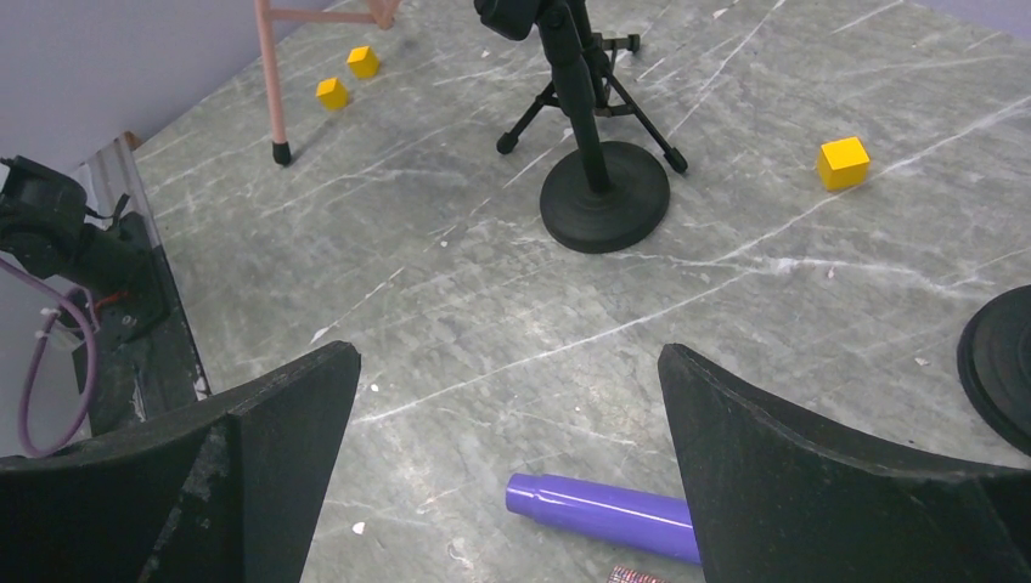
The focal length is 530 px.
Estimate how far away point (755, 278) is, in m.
0.38
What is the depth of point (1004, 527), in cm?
4.6
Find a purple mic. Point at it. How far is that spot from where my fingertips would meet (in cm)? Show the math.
Where the fingertips would meet: pixel (504, 355), depth: about 14.9 cm
Purple mic: pixel (602, 508), depth: about 31.4 cm
Forward = object depth - fingertip depth = 31.4 - 14.9 = 16.5 cm
Right of the fingertips: about 5.2 cm
Down from the fingertips: about 11.2 cm
Straight-line distance = sqrt(forward^2 + right^2 + down^2) = sqrt(16.5^2 + 5.2^2 + 11.2^2) = 20.6 cm
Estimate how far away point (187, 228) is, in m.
0.62
